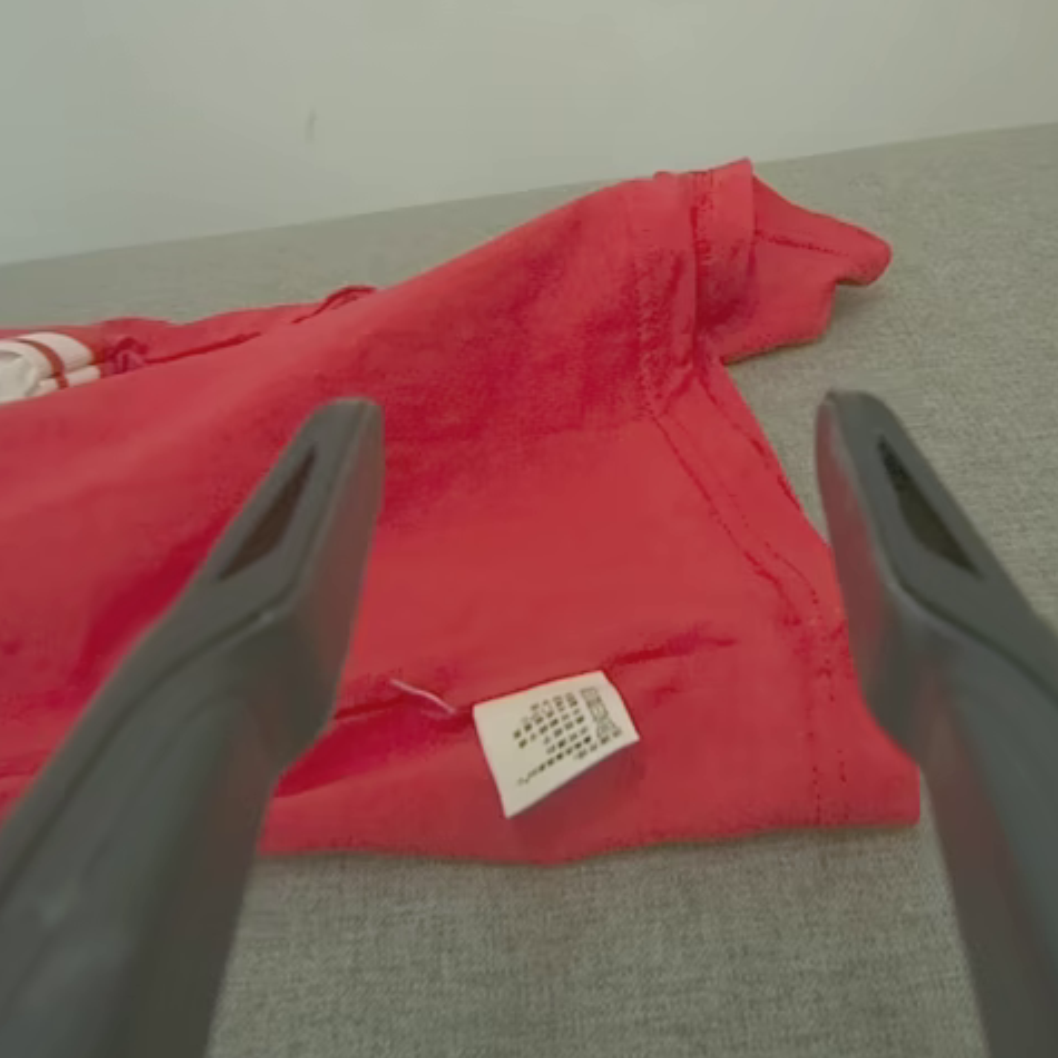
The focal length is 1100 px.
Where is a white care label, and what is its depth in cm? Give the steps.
Pixel: (551, 731)
Endpoints: (488, 761), (625, 712)
Apparent span = √((625 - 488)² + (761 - 712)²) = 145 px
Actual span ≈ 2.5 cm
Distance from the camera = focal length · actual span / apparent span = 1100 · 2.5 / 145 = 19.0 cm
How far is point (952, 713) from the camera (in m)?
0.077
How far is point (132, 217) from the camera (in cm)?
67.2
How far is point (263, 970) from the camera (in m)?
0.183
